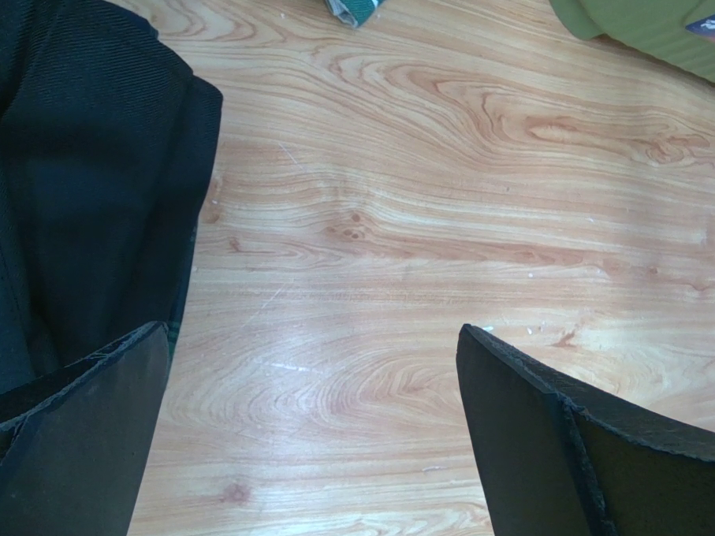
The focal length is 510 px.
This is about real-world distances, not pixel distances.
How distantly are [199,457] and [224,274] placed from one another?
0.103 m

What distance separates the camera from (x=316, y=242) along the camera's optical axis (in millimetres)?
310

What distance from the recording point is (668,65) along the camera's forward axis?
45.5 centimetres

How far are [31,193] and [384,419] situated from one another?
0.238 metres

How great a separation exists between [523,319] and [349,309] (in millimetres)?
139

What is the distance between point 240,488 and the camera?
0.938ft

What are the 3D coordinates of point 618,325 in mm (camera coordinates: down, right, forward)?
(46, 207, 425)

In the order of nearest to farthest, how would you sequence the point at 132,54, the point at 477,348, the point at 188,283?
the point at 477,348 < the point at 132,54 < the point at 188,283

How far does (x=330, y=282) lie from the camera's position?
313 mm

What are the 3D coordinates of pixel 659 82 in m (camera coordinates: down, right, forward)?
(-0.156, 0.252, 0.450)

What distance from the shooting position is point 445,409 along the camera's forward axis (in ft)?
1.145

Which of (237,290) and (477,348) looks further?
(237,290)

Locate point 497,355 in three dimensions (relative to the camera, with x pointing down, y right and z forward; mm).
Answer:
(20, 31, 120)

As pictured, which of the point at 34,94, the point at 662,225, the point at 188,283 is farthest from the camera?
the point at 662,225

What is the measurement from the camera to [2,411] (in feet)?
0.255

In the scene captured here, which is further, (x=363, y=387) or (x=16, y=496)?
(x=363, y=387)

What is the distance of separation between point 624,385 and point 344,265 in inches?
10.43

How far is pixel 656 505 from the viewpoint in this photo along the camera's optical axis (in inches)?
2.57

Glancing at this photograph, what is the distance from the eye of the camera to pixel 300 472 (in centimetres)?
30.3

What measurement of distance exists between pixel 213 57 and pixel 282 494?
256 mm

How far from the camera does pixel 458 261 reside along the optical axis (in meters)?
0.356

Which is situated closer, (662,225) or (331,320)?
(331,320)

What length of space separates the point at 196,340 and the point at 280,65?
0.168m
